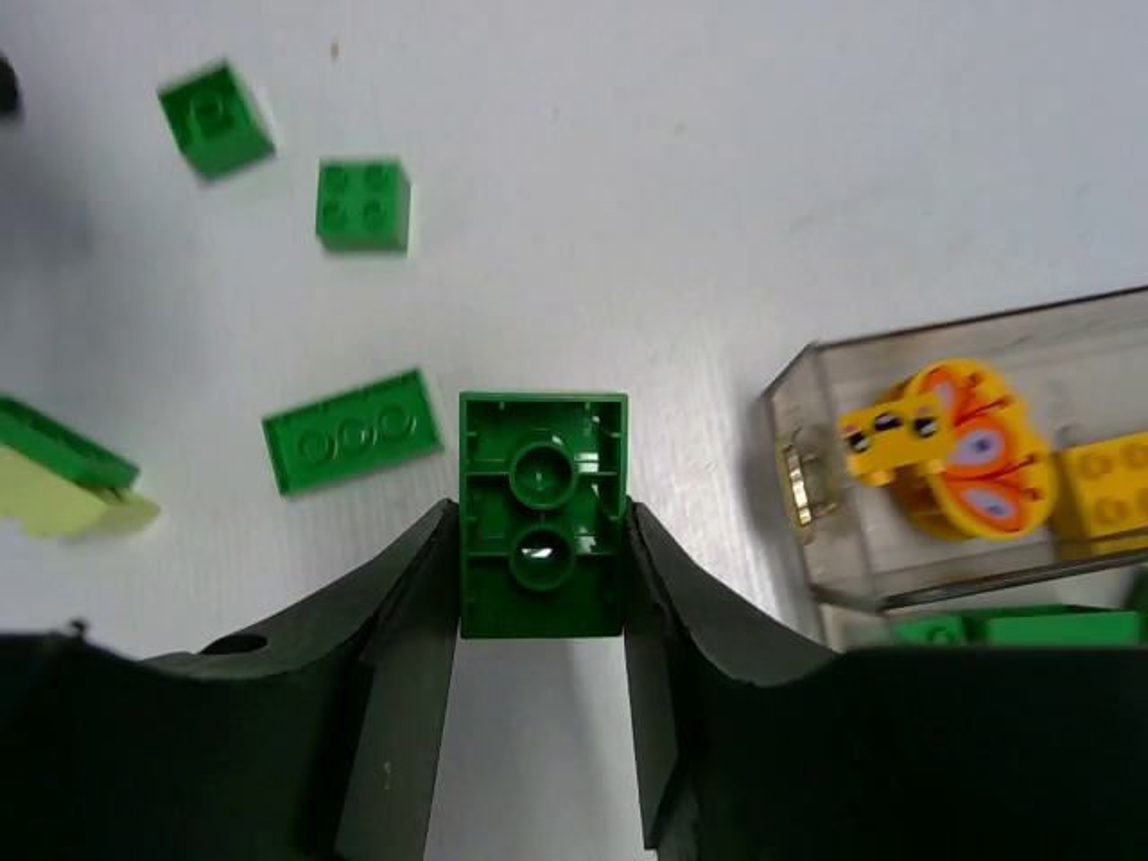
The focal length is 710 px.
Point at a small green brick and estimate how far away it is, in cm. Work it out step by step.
Pixel: (217, 124)
Endpoints: (176, 138), (255, 103)
Span in the image = √((255 - 176)² + (138 - 103)²) = 86 px
Actual span ≈ 3.5 cm
Distance from the camera = focal length · actual span / span in the image = 710 · 3.5 / 86 = 28.9 cm
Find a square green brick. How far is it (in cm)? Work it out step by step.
Pixel: (365, 196)
Endpoints: (318, 203), (408, 206)
Span in the image = √((408 - 318)² + (206 - 203)²) = 90 px
Actual span ≈ 3.4 cm
Distance from the camera = focal length · actual span / span in the image = 710 · 3.4 / 90 = 26.8 cm
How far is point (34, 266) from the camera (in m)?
0.29
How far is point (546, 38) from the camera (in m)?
0.30
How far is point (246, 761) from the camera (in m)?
0.05
